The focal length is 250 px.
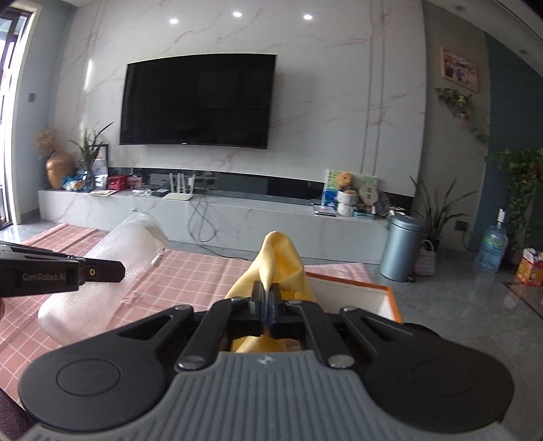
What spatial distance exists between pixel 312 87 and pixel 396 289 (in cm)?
148.2

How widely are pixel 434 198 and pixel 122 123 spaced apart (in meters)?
2.60

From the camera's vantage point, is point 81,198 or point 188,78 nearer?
point 188,78

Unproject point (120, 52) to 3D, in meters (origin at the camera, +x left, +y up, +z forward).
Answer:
(1.302, 1.551, 1.547)

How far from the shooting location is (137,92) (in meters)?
1.58

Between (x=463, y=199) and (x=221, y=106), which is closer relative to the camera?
(x=221, y=106)

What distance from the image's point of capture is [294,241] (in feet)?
5.57

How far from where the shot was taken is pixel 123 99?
160.0 cm

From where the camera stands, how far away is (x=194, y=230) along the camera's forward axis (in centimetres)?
172.0

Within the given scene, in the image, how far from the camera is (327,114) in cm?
165.0

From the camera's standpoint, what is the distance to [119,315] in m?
0.41

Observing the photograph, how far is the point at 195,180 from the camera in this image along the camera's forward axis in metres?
1.84

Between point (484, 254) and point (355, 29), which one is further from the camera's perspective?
point (484, 254)

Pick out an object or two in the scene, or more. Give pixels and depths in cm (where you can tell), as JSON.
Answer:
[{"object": "marble TV bench", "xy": [237, 217], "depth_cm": 167.3}, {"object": "yellow cloth", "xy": [276, 257]}, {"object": "grey bin", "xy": [402, 246], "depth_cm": 143.8}, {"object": "water bottle", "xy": [492, 250]}, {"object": "box", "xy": [359, 295], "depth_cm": 41.2}]

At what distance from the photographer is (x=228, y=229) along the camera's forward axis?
1703mm

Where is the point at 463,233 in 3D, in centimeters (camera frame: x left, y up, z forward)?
(-178.2, -4.1, 182.7)

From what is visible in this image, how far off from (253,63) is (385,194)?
53.42 inches

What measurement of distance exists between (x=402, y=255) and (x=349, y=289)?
1260 millimetres
